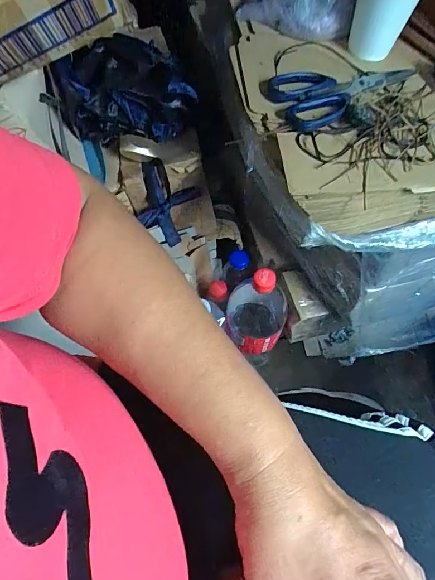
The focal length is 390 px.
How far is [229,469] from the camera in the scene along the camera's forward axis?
8.46 inches

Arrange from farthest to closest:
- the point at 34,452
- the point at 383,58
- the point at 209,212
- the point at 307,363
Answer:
the point at 307,363 → the point at 209,212 → the point at 383,58 → the point at 34,452

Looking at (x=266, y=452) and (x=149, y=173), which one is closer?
(x=266, y=452)

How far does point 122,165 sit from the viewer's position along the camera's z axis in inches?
20.96

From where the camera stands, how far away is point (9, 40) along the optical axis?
0.361 metres

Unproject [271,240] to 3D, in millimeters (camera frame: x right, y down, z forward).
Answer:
(87, -79, 629)

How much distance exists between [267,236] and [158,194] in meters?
0.188

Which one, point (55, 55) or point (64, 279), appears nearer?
point (64, 279)

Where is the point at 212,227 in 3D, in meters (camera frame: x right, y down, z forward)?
(-0.008, -0.100, 0.626)

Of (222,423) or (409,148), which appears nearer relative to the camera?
(222,423)

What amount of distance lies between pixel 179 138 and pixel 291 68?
17.5cm

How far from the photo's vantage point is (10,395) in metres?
0.148

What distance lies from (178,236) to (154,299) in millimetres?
394

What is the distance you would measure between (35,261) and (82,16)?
11.86 inches

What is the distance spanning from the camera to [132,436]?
0.241 meters

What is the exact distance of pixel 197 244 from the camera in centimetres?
63.1

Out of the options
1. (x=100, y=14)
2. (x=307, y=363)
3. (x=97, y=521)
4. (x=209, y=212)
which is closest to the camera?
(x=97, y=521)

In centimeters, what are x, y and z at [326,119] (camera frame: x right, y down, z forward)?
(11.4, -17.9, 41.1)

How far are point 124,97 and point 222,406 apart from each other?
0.427 metres

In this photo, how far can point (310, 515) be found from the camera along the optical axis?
0.202m

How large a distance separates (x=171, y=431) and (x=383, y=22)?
20.74 inches

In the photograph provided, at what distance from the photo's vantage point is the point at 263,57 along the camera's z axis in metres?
0.459

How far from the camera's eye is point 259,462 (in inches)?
8.22
